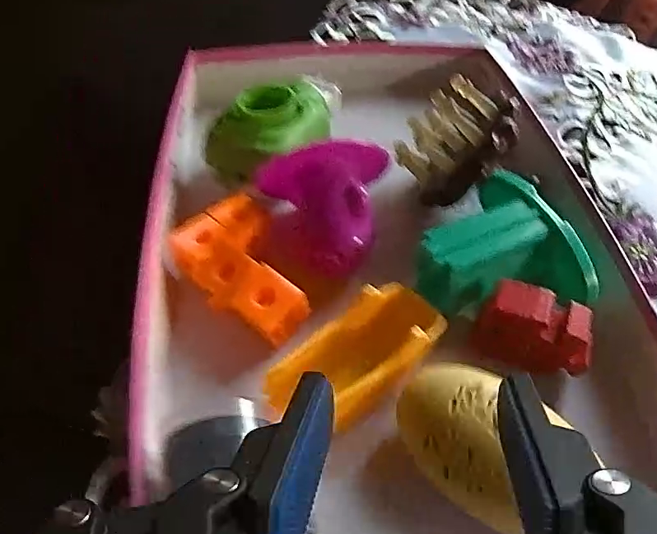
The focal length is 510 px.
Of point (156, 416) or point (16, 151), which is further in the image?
point (16, 151)

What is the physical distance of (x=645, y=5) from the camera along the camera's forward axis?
0.546 metres

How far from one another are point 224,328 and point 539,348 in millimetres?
121

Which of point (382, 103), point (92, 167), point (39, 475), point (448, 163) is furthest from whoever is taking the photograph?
point (382, 103)

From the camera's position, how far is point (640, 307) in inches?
6.85

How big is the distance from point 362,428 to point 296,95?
0.497ft

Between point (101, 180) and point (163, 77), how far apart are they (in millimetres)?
102

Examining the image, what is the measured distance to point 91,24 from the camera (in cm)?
37.4

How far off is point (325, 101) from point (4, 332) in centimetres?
19.2

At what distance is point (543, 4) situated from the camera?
0.423m

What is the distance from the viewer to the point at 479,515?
0.134 metres

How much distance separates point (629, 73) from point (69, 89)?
45.4 centimetres

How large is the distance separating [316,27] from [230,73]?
4.44 inches

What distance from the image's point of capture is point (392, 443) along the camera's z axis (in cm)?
17.1

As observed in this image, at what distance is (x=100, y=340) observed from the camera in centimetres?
19.4

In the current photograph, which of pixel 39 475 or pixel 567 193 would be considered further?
pixel 567 193

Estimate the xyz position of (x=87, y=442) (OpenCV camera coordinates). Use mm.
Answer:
(-92, 65, 167)

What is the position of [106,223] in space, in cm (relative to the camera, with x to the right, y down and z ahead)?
(-11.0, -2.0, 23.3)

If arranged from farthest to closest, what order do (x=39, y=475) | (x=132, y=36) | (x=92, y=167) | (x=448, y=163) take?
(x=132, y=36)
(x=92, y=167)
(x=448, y=163)
(x=39, y=475)

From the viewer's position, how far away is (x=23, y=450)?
16.2cm

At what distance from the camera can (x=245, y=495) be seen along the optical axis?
7.4 centimetres

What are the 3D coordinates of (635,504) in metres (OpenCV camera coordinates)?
(0.046, 0.038, 0.061)
